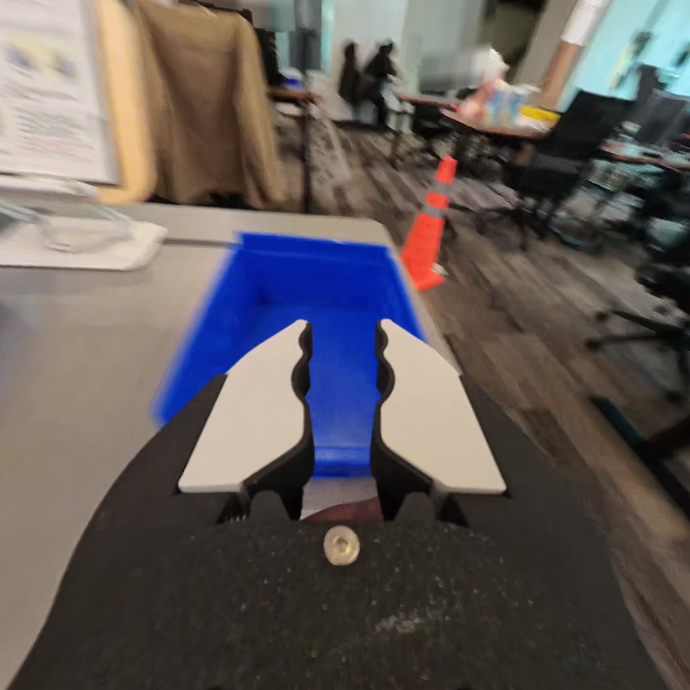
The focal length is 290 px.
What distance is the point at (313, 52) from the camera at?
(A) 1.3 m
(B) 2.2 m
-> (A)
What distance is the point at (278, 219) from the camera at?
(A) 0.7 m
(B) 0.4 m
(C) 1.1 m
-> (A)
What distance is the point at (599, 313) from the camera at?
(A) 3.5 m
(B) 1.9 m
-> (B)
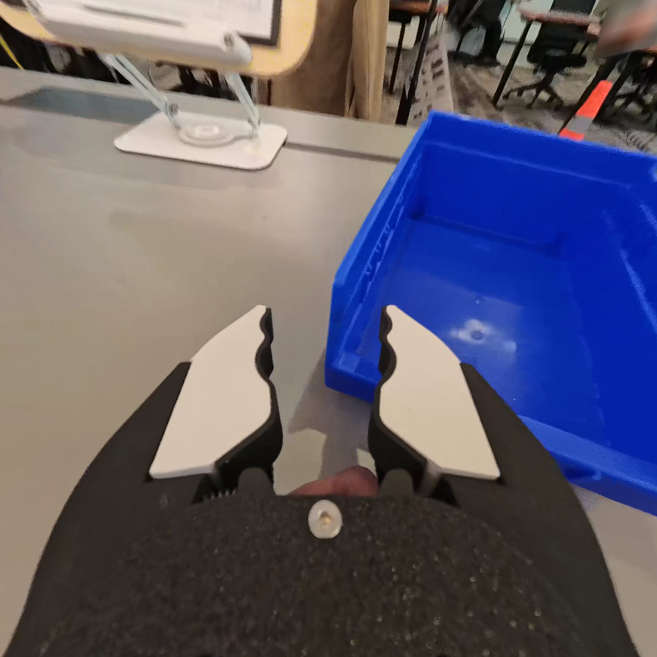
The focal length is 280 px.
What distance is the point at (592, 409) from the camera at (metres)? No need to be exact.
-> 0.2 m.
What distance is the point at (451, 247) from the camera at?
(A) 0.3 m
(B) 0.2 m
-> (A)
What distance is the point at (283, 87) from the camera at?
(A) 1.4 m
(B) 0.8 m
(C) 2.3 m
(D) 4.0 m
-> (A)
